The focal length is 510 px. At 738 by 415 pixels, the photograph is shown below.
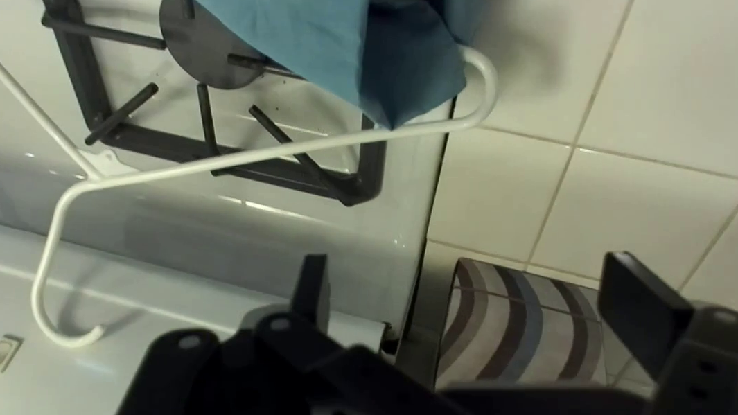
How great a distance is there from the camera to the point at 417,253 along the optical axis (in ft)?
1.435

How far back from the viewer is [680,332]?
0.121 meters

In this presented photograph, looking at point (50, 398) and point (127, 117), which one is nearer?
point (50, 398)

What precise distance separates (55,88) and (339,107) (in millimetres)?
252

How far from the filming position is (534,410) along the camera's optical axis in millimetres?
90

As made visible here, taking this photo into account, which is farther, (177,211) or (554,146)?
(177,211)

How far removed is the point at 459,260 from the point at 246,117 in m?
0.206

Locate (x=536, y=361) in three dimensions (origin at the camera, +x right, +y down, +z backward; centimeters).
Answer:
(11.3, 10.4, -34.2)

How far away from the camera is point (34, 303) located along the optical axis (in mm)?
327

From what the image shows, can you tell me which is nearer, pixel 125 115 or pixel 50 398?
pixel 50 398

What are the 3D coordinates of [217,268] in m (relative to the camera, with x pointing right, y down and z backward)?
(-0.155, 0.063, -0.522)

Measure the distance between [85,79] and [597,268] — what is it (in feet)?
1.419

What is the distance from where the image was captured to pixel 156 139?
444 mm

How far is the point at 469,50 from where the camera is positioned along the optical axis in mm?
267

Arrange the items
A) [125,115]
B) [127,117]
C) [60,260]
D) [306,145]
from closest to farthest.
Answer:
[306,145] → [60,260] → [125,115] → [127,117]

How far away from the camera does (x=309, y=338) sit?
0.110 metres

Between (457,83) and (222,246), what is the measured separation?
1.043 feet

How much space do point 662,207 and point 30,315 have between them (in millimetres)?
427

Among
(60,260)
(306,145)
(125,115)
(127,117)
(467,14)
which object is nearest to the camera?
(467,14)

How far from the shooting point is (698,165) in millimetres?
315

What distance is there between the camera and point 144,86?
0.412m

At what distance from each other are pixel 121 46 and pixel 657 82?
37.6cm

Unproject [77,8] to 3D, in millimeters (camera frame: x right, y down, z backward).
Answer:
(-219, -149, -383)
